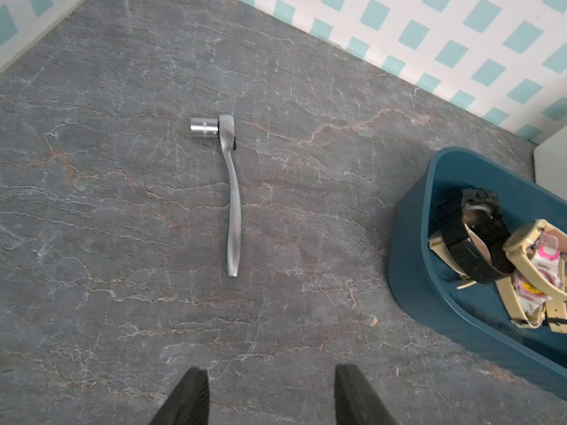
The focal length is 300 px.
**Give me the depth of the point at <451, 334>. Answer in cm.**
About 25.6 cm from the camera.

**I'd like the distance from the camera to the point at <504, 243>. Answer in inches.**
Looks like 12.0 in.

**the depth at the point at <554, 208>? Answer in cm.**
Somewhere near 31.1 cm.

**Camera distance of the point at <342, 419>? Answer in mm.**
Depth: 87 mm.

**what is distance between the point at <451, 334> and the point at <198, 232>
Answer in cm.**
~22.7 cm

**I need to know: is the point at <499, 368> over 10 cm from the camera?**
Yes

